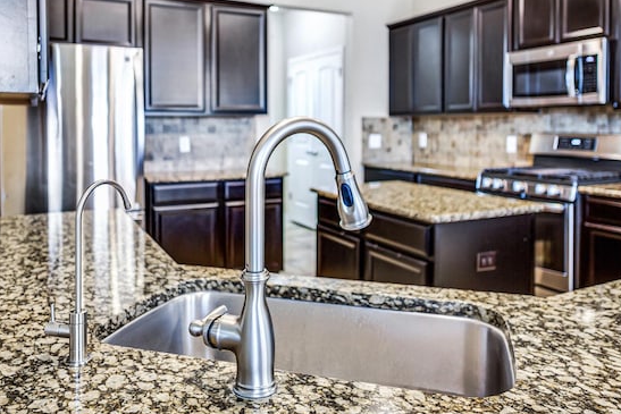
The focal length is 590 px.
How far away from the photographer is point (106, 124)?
3.85 meters

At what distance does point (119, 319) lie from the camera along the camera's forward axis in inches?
47.3

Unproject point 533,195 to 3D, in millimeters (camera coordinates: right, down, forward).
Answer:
(1441, -74, 3850)

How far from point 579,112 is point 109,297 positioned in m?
3.93

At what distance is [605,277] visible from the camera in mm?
3446

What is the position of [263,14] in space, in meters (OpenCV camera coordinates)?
(-0.38, -1.56, 4.75)

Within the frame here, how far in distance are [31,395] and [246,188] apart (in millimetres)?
414

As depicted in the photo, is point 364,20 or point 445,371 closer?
point 445,371

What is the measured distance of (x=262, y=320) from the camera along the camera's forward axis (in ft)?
2.75

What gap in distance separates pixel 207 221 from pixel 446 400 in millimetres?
3655

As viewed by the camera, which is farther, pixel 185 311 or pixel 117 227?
pixel 117 227

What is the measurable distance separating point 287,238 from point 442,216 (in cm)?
428

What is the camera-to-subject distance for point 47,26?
118cm

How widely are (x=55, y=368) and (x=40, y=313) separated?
0.32 metres

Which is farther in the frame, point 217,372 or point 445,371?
point 445,371

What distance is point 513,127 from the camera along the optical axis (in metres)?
4.86

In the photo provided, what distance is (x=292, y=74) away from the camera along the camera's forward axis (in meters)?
7.36

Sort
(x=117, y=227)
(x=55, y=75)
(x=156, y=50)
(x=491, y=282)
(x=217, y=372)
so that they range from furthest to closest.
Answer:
(x=156, y=50) → (x=55, y=75) → (x=491, y=282) → (x=117, y=227) → (x=217, y=372)

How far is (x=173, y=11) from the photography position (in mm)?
4406

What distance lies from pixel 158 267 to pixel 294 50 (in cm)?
605

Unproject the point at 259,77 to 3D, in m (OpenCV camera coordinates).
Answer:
(-0.41, -1.04, 4.76)

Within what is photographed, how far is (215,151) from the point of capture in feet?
16.6

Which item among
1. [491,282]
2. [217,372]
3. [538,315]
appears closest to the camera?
[217,372]
